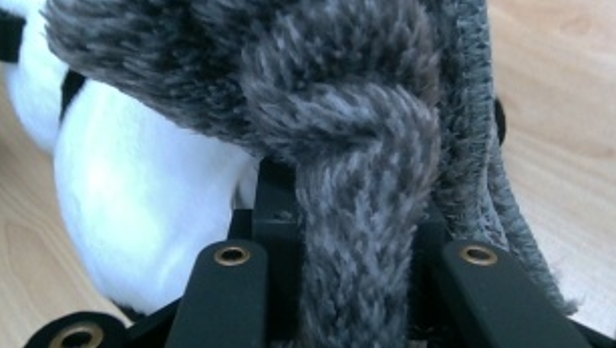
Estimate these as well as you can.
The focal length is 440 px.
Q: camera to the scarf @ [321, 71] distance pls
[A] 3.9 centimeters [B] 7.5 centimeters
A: B
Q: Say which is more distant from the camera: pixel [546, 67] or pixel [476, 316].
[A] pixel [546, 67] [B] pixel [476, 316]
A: A
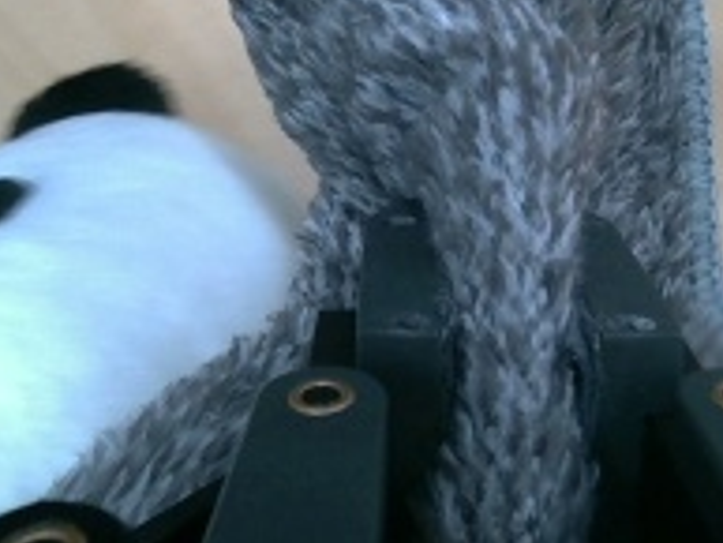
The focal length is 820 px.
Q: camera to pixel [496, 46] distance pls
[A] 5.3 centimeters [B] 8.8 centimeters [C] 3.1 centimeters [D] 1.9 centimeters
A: B
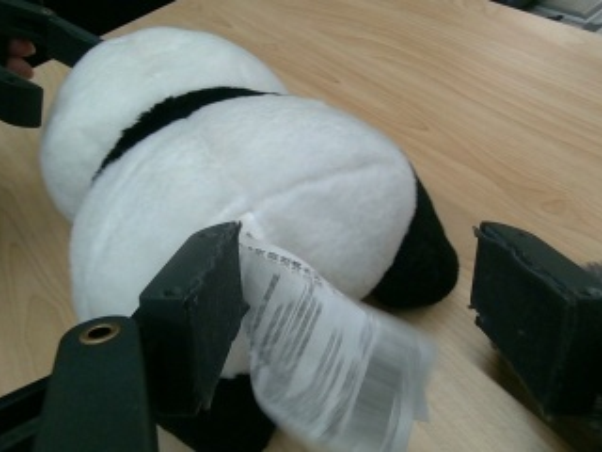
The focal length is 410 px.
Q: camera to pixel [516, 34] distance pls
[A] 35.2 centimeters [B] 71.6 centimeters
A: A
